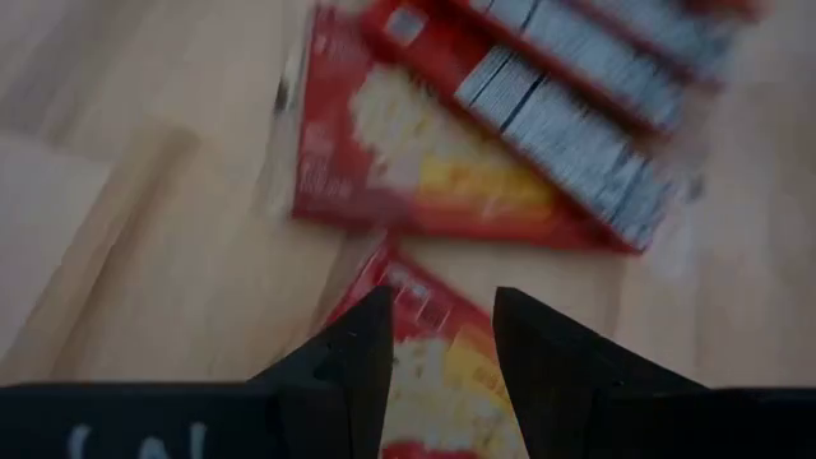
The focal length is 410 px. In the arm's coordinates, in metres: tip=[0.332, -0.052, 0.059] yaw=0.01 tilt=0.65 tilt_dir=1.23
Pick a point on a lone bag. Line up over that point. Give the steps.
Lone bag: at (427, 384)
Going straight down, the gripper lands at: (402, 317)
Offset right in the image ~ 0.011 m
Offset up in the image ~ -0.025 m
Image right, in the arm's axes = (cos(yaw), sin(yaw)) = (cos(0.01), sin(0.01)) = (1.000, 0.010)
Image up, in the arm's axes = (-sin(yaw), cos(yaw)) = (-0.010, 1.000)
Move = offset right * image right + offset up * image up = 0.011 * (1.000, 0.010) + (-0.025) * (-0.010, 1.000) = (0.011, -0.025) m
New position = tip + move = (0.332, -0.052) + (0.011, -0.025) = (0.343, -0.077) m
Distance to move = sqrt(0.011**2 + (-0.025)**2) = 0.027 m
Lined up to begin with (within 0.02 m)? 0.027 >= 0.02, so no
